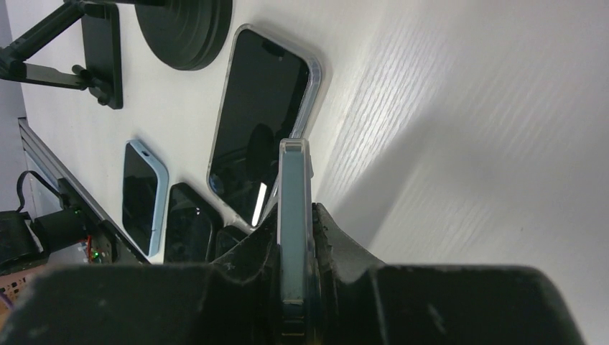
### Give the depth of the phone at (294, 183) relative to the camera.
It's 10.5 cm away.

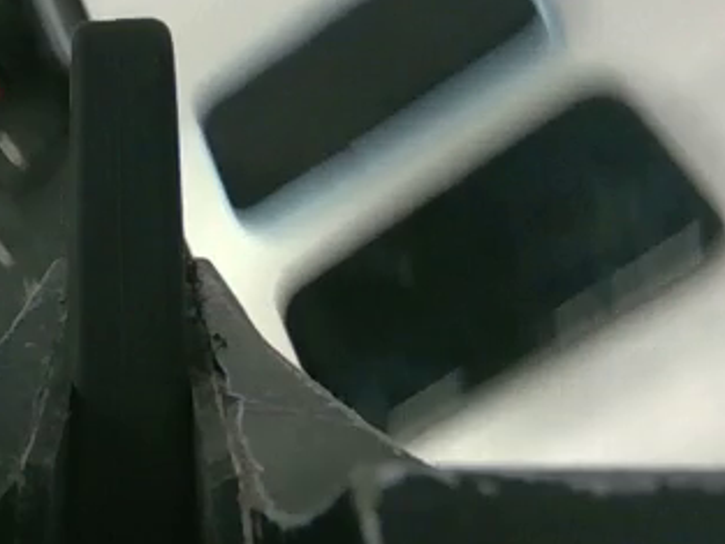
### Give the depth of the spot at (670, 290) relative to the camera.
It's 34.9 cm away.

